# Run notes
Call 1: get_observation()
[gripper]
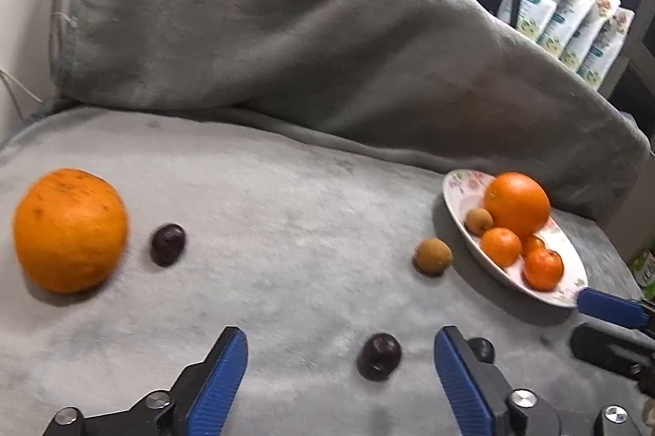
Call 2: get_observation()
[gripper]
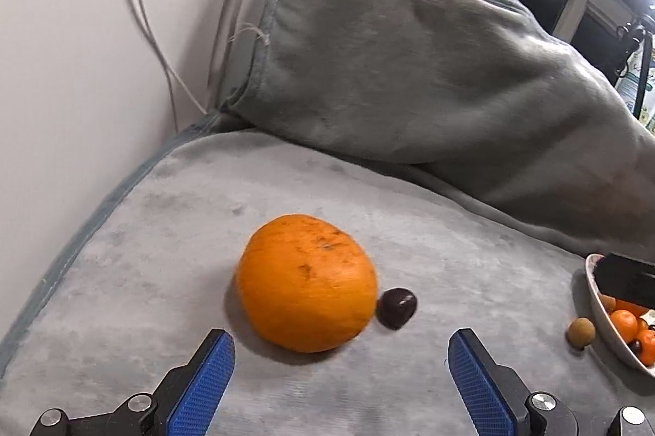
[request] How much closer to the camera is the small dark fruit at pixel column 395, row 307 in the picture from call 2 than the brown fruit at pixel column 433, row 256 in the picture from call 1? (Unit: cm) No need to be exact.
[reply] 4 cm.
